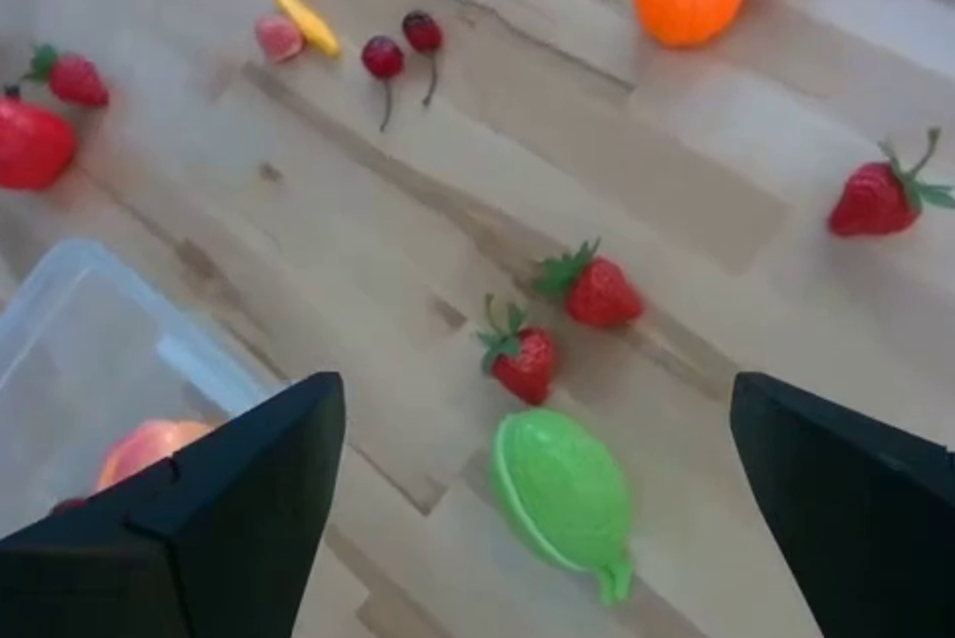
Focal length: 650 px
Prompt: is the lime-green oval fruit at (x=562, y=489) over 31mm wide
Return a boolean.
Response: True

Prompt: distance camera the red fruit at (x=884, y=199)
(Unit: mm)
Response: 263mm.

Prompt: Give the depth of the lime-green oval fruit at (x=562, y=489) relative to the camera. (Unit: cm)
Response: 25.4cm.

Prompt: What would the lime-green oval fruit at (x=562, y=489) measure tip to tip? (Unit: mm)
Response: 72mm.

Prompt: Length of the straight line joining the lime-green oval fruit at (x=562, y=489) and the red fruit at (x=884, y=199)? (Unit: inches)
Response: 6.9in.

